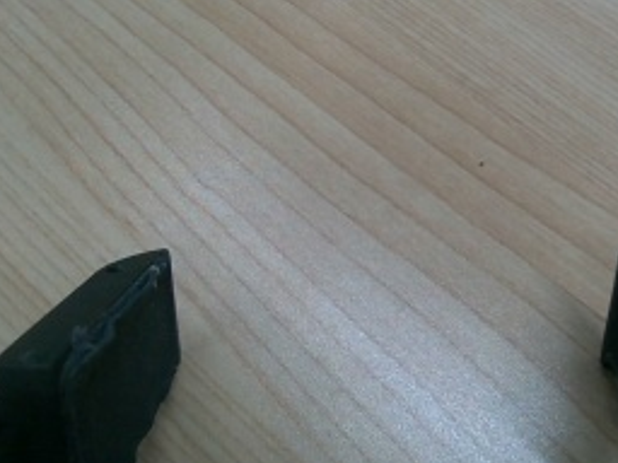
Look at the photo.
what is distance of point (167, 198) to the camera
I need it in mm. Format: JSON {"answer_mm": 122}
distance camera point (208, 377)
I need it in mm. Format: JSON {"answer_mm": 101}
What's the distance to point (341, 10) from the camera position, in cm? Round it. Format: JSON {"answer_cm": 15}
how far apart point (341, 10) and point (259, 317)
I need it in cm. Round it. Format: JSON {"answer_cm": 9}
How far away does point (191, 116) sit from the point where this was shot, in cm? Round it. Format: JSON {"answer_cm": 13}
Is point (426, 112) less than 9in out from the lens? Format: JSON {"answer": true}
